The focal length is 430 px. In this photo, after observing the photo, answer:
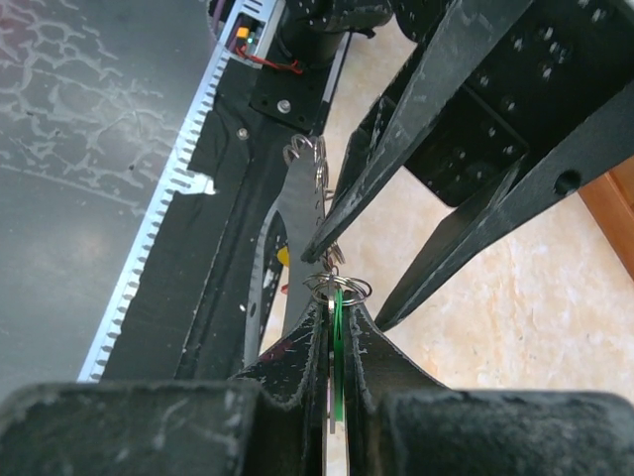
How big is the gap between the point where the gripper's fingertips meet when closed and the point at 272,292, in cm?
26.6

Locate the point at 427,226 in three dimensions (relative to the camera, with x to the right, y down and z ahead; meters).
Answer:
(0.126, -0.013, 0.478)

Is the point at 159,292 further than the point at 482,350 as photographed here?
No

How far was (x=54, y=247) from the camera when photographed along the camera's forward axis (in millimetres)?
360

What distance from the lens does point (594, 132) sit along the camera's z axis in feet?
0.43

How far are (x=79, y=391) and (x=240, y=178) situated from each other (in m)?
0.40

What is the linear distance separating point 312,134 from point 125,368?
28.3 centimetres

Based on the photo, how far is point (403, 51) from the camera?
0.53 meters

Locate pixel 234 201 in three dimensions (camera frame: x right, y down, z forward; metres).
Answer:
(-0.077, -0.034, 0.413)

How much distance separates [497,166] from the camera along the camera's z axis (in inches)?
6.92

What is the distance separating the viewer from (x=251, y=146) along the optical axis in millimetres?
431

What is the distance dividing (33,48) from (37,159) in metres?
0.10

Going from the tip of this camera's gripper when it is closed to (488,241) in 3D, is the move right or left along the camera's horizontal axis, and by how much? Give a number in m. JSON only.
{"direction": "right", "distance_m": 0.052}

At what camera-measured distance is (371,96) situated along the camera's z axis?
0.50 m

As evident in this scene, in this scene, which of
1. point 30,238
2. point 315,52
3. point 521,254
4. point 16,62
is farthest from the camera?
point 521,254

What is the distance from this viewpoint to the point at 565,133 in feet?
0.46

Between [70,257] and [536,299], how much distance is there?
49.3cm

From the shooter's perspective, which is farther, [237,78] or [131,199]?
[237,78]

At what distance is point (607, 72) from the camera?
0.436 feet

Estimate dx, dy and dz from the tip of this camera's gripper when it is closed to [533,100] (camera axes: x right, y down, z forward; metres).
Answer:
(0.072, -0.072, 0.003)

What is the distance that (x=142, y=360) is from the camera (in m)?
0.36

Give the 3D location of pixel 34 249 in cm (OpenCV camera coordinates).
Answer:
(-22.4, 0.9, 35.5)

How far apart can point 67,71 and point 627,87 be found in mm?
426

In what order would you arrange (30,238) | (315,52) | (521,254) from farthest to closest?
(521,254)
(315,52)
(30,238)

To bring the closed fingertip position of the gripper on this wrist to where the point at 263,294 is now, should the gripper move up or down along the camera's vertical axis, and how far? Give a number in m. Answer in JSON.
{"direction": "down", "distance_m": 0.030}

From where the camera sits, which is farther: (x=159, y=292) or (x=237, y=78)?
(x=237, y=78)

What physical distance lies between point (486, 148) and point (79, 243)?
0.33 meters
